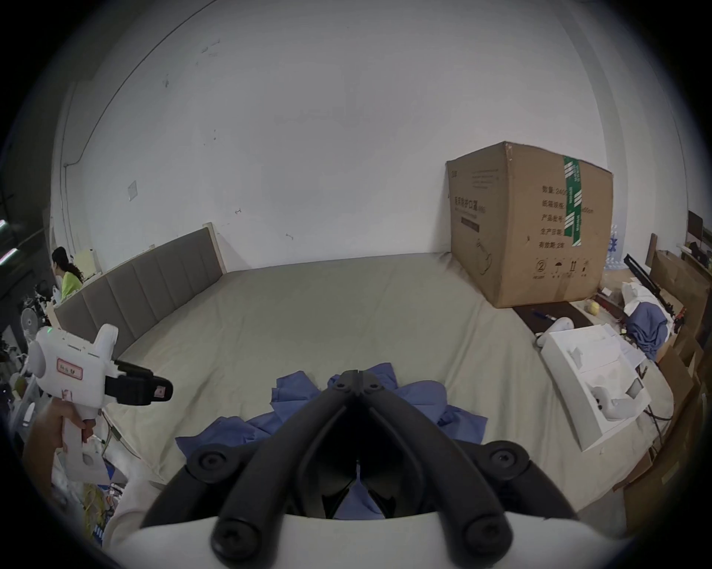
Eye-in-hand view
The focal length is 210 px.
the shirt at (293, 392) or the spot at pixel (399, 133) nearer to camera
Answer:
the shirt at (293, 392)
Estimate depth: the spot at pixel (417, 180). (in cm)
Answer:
about 98.7 cm
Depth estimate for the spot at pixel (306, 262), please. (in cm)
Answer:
about 121.8 cm
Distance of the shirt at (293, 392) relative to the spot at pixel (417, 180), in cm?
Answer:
about 106.8 cm
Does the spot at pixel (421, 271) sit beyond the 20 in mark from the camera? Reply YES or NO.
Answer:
YES
